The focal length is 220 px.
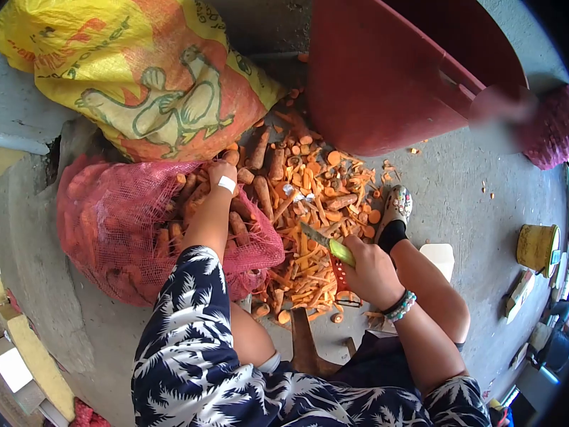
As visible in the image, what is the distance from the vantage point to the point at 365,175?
26.14 inches

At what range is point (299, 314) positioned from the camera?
0.66m

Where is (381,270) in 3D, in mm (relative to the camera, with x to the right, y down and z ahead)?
(132, 76, 266)

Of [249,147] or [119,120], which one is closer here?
[119,120]

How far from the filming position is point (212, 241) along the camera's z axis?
320mm

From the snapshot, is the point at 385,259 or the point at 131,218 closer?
the point at 385,259

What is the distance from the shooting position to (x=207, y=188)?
0.52 metres

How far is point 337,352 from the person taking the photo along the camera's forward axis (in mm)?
715

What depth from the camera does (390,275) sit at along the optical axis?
0.27 m

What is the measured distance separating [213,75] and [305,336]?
2.297 ft

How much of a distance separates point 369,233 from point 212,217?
1.670ft

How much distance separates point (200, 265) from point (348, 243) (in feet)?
0.68

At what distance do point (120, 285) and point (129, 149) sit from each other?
1.149 ft

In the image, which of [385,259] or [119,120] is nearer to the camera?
[385,259]

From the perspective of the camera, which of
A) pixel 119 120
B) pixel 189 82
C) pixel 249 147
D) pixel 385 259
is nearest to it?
pixel 385 259

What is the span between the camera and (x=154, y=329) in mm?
155

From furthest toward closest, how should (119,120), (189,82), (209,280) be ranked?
(189,82) → (119,120) → (209,280)

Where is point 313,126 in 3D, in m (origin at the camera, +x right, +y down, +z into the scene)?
(0.096, -0.276, 0.654)

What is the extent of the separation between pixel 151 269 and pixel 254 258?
24.2cm

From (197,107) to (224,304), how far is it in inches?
15.43

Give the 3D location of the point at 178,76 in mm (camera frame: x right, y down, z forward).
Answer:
(-217, -294, 355)

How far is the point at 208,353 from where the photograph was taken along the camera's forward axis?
0.15 m

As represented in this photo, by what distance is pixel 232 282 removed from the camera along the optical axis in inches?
20.97
